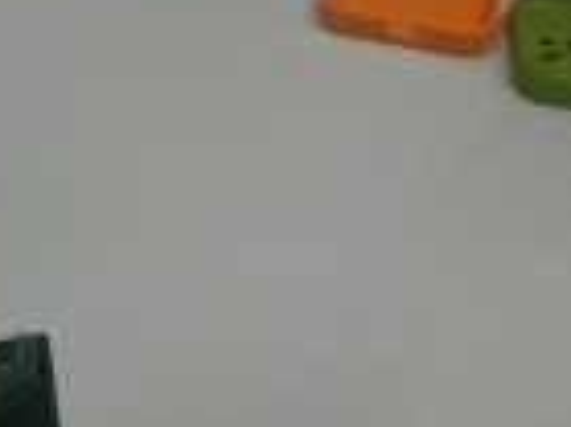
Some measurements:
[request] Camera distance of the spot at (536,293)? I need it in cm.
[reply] Approx. 26.7 cm.
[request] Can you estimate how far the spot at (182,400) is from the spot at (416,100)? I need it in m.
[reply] Approx. 0.164 m.
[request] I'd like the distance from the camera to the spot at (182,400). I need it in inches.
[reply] Approx. 9.2 in.
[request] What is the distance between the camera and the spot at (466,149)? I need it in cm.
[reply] Approx. 32.2 cm.
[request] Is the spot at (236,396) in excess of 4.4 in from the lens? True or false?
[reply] True.
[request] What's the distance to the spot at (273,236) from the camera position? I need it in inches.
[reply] Approx. 11.2 in.
